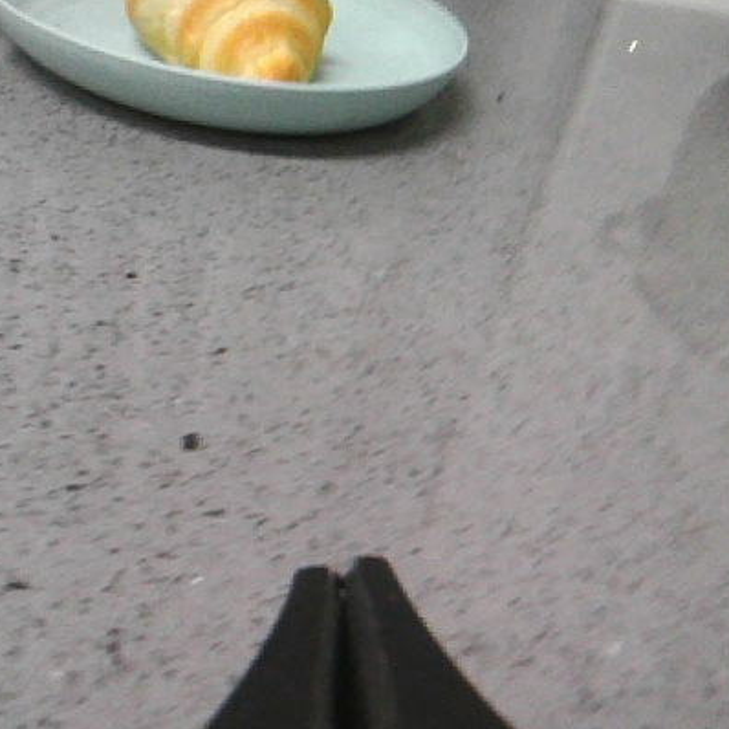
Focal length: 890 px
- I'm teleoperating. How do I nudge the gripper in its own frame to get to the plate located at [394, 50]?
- right 2.8 centimetres; up 7.1 centimetres; forward 35.5 centimetres
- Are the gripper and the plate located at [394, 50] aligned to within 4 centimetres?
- no
